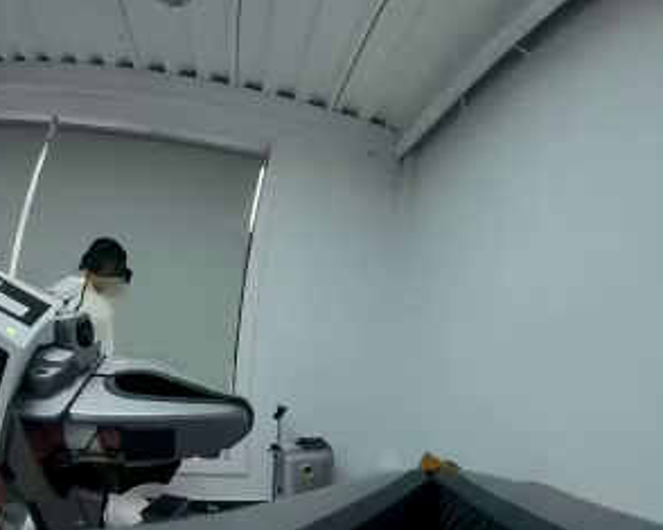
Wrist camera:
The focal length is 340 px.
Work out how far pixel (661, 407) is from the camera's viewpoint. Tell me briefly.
Around 59 centimetres.
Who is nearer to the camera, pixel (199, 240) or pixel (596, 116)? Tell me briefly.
Going with pixel (596, 116).
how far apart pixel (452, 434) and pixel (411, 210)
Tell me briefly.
Roughly 171 centimetres in a straight line.
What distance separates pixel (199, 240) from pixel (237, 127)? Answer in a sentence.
The distance is about 92 centimetres.
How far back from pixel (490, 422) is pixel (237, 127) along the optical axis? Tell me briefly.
Estimated 145 centimetres.
